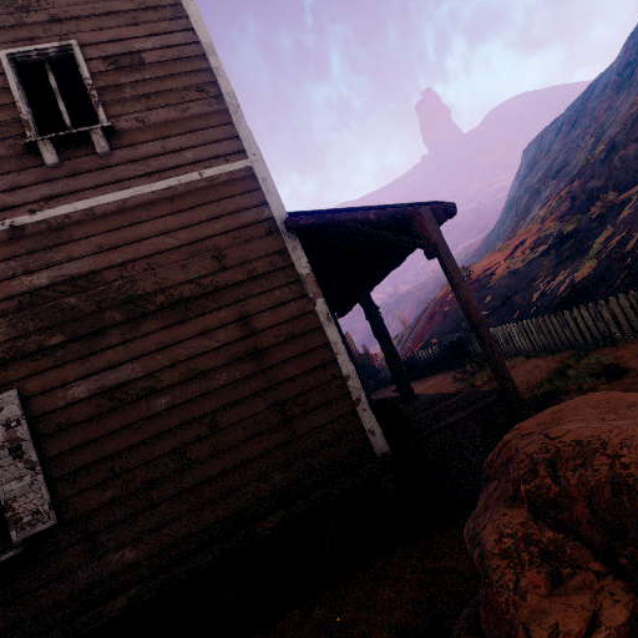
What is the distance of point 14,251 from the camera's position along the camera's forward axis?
14.6 feet

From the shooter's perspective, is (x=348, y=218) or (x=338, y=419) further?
(x=348, y=218)

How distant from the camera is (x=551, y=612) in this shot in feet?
5.18

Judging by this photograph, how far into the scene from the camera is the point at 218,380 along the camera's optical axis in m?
4.53

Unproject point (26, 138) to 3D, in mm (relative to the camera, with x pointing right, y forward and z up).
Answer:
(-3378, 4738, 2093)

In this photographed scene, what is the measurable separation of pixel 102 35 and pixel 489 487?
664cm

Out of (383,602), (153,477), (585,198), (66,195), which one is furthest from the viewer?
(585,198)

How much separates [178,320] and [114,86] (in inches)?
123

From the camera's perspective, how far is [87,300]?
4467mm

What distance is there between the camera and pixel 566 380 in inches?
298

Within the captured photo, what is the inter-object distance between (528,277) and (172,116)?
1752 centimetres

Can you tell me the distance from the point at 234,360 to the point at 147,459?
1.32 meters

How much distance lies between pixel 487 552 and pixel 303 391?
2916 mm

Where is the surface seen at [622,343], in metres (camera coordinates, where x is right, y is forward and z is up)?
(6.23, 7.91, -0.50)

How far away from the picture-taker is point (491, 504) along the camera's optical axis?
2.34 meters

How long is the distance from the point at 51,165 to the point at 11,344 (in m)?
2.08

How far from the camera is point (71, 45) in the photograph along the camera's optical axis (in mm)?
5050

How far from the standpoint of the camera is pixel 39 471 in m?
4.03

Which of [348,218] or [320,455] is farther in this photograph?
[348,218]

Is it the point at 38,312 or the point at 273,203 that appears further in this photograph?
the point at 273,203

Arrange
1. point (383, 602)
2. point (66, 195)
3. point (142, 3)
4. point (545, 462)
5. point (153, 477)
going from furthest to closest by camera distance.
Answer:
point (142, 3) > point (66, 195) > point (153, 477) > point (383, 602) > point (545, 462)

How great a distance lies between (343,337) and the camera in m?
11.2

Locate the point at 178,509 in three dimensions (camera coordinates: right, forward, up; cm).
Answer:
(-143, 420, -194)
